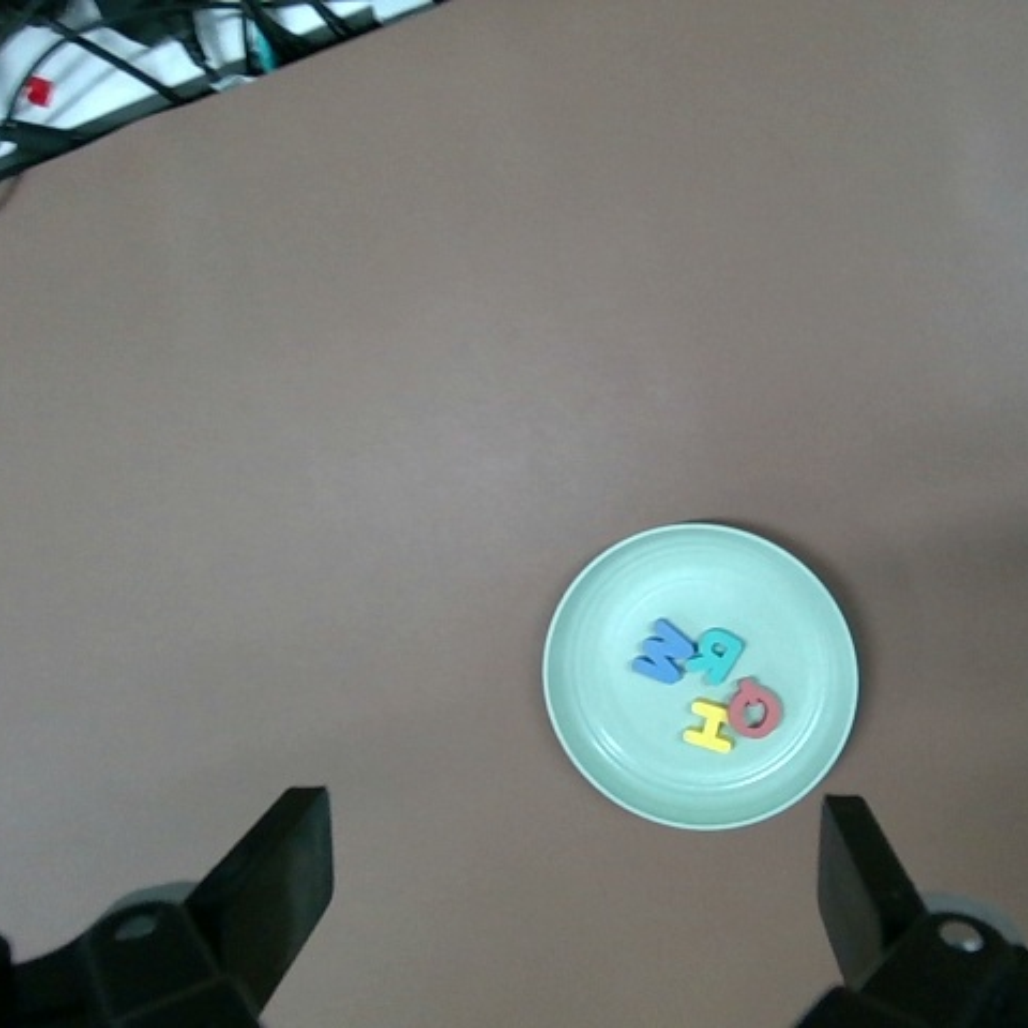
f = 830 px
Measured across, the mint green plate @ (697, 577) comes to 19.9 centimetres.
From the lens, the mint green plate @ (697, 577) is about 54.0 centimetres away.
